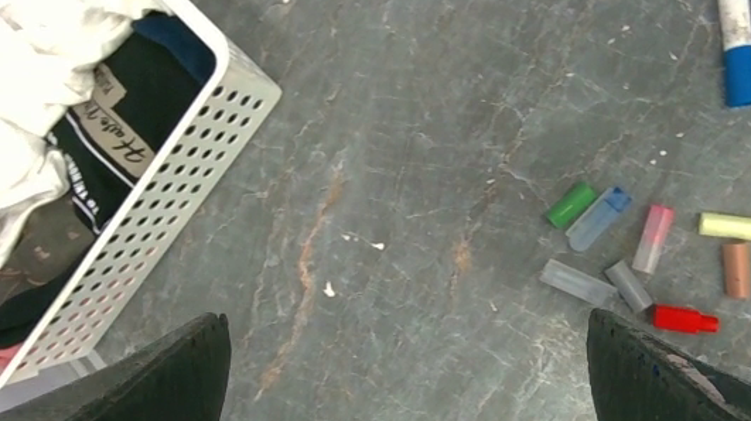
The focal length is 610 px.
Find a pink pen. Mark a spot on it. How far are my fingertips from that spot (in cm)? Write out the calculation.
Where the fingertips would meet: pixel (405, 325), depth ≈ 14.9 cm
Pink pen: pixel (661, 218), depth ≈ 34.8 cm
Ahead = object depth − fingertip depth = 34.8 − 14.9 = 19.9 cm
Right of the fingertips ≈ 14.3 cm
Down from the fingertips ≈ -3.6 cm
Total distance = √(ahead² + right² + down²) = √(19.9² + 14.3² + (-3.6)²) = 24.8 cm
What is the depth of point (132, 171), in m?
0.384
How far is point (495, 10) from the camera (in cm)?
38.2
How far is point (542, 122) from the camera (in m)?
0.375
